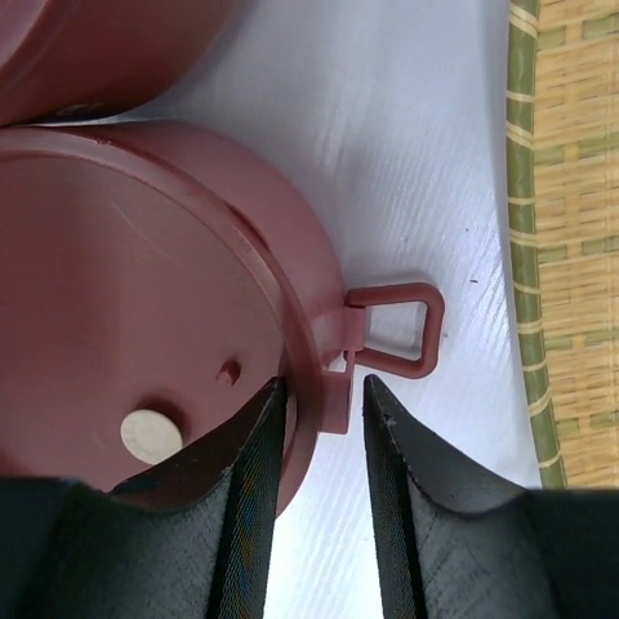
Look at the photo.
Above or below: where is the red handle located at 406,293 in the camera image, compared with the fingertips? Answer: Above
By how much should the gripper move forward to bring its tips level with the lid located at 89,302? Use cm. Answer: ~1.9 cm
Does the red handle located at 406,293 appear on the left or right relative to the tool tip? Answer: Right
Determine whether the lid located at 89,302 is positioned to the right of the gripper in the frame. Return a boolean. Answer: False
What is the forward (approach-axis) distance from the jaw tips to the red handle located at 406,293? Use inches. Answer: ~1.9 in
